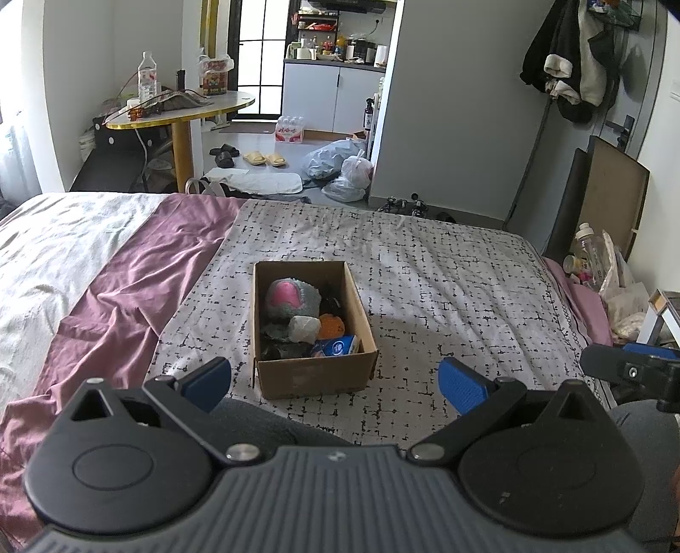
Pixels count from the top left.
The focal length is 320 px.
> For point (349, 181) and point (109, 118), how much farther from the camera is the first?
99.6 cm
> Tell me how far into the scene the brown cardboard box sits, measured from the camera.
39.1 cm
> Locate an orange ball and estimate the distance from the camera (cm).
(330, 326), 48.3 cm
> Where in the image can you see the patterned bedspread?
(446, 281)
